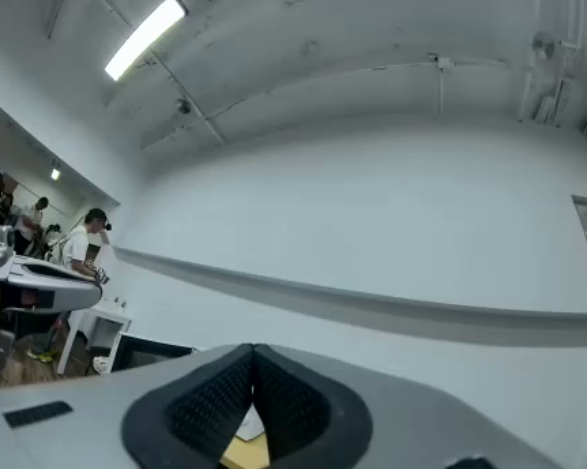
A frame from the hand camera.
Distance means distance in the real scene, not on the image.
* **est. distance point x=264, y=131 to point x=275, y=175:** 0.84 m
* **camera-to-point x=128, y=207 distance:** 2.67 m
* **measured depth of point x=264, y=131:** 2.24 m
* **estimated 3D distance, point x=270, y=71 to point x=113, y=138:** 2.61 m
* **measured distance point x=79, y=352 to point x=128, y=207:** 2.29 m
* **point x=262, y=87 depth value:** 1.83 m
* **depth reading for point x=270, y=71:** 1.75 m
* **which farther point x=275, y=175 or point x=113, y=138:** point x=113, y=138
